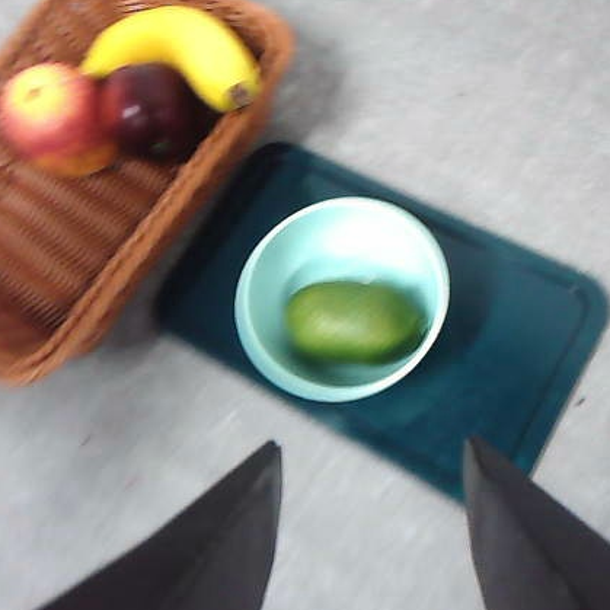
(1) If a pan meant to centre the dark rectangular tray at [519, 351] went the right way but far too far, which edge of the view would the dark rectangular tray at [519, 351] drift toward, right or left?
Solution: Left.
(2) Which vertical line of a 3x3 composition grid lies farther from the woven wicker basket at [22, 232]: right or left?
Solution: Right.
(3) Is the statement 'the yellow banana at [175, 48] is to the left of the gripper, as the camera sees it' true or false?
Solution: True.
